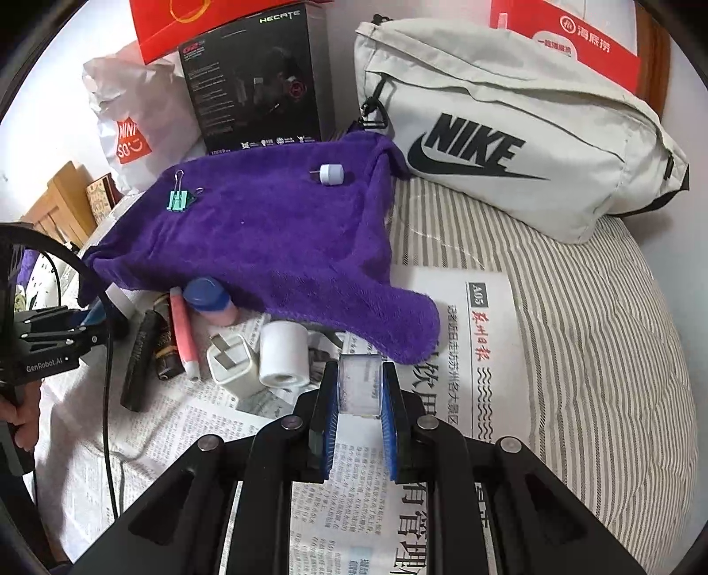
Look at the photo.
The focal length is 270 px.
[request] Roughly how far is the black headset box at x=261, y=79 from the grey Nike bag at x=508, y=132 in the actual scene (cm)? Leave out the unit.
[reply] 32.1
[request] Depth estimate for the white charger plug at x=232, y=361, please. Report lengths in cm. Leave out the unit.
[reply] 13.5
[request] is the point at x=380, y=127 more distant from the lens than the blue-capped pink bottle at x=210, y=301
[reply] Yep.
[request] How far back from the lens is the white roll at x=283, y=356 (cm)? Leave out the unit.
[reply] 13.9
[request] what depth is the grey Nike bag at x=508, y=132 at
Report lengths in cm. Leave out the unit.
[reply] 17.4
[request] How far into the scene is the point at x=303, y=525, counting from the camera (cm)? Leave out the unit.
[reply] 9.9
